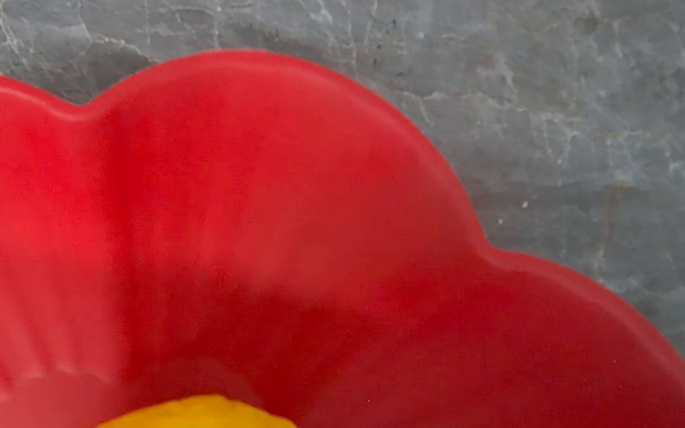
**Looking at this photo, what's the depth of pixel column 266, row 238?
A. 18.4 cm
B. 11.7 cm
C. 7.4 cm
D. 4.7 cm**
B.

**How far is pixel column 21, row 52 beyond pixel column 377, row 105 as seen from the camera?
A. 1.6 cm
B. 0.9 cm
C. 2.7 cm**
C.

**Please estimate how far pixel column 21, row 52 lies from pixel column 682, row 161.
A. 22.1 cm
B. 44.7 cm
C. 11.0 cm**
A.

